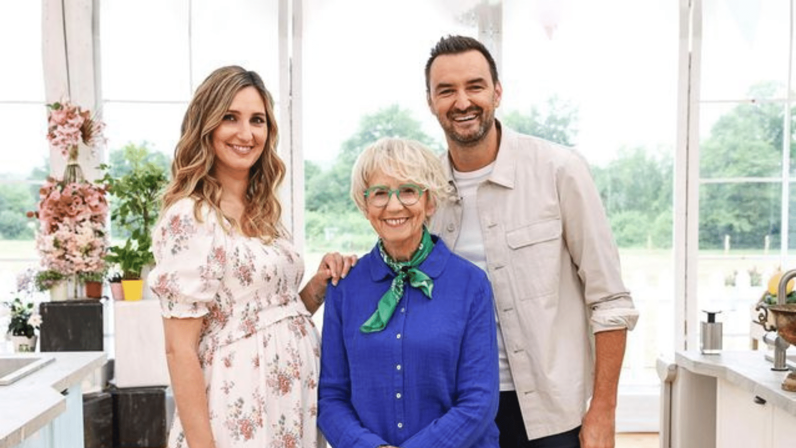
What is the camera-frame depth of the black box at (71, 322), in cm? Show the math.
Edge pixels: (39, 326), (103, 326)
Real size parallel to the image plane ≈ 33.1 cm
Size in pixels = 103 − 39 = 64 px
Focal length ≈ 820 px
Distance from the camera = focal length × real size ÷ size in pixels = 820 × 33.1 ÷ 64 = 424.1 cm
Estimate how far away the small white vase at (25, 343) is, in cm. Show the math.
Edge pixels: (10, 338), (37, 338)
Real size parallel to the image plane ≈ 13.9 cm
Size in pixels = 37 − 10 = 27 px
Distance from the camera = focal length × real size ÷ size in pixels = 820 × 13.9 ÷ 27 = 422.1 cm
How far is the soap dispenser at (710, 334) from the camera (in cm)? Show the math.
Edge pixels: (711, 311), (711, 353)
Real size parallel to the image plane ≈ 15.3 cm
Size in pixels = 353 − 311 = 42 px
Distance from the camera = focal length × real size ÷ size in pixels = 820 × 15.3 ÷ 42 = 298.7 cm
